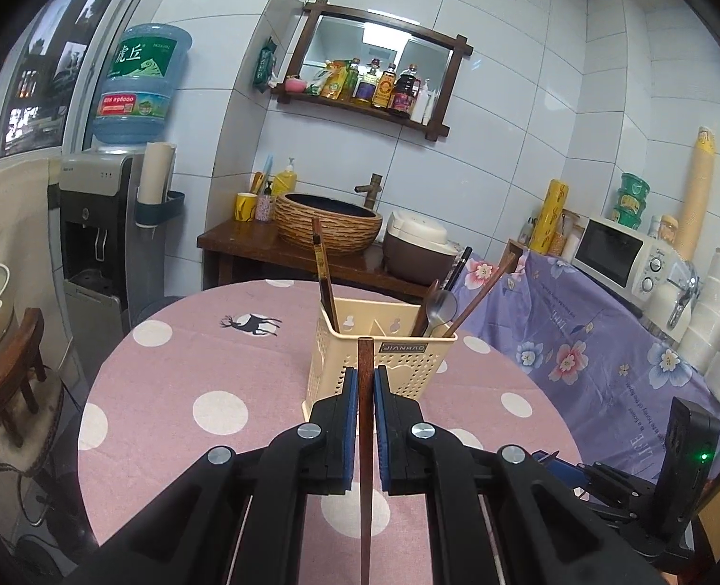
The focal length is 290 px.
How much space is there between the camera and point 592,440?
1.793 ft

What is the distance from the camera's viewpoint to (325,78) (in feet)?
3.067

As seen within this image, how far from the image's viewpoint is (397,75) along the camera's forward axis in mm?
969

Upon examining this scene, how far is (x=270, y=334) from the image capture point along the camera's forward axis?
1.553 ft

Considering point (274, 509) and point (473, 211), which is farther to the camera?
point (473, 211)

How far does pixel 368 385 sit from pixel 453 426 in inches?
13.20

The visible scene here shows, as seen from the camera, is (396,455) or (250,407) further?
(250,407)

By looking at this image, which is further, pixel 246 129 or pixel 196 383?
pixel 246 129

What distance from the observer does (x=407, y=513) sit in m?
0.239

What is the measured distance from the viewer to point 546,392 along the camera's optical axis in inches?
30.80

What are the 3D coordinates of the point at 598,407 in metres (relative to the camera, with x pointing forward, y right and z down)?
(0.577, 0.685, 0.326)

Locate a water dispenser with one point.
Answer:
[95, 229]

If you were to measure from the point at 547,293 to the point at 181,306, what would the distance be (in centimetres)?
120.0

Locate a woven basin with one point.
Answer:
(328, 220)

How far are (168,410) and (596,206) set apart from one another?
5.072 ft

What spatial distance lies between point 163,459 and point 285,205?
79.4cm

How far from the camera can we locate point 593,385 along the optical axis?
62.1 centimetres

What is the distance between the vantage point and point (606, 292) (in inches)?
28.56

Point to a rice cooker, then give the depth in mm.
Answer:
(418, 248), 831 mm

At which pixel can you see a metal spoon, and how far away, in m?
(441, 308), 0.324 m

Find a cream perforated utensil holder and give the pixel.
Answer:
(380, 357)

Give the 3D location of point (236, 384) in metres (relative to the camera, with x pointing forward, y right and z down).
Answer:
(0.351, -0.166, 0.122)

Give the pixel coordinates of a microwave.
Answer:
[621,258]
